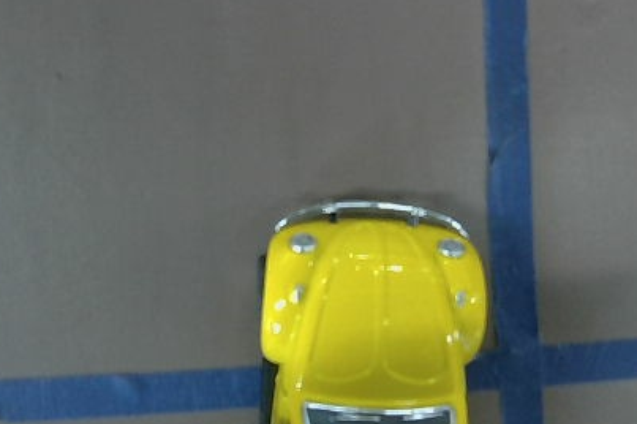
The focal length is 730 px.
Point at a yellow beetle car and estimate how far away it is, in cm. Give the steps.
Location: (373, 285)
Opposite edges: (272, 393), (465, 393)
Span in the image = 465 - 272 = 193 px
Actual span: about 3.9 cm
Distance = focal length * actual span / span in the image = 730 * 3.9 / 193 = 14.8 cm
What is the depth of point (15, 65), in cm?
16.5
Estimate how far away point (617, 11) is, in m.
0.17
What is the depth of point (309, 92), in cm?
16.9
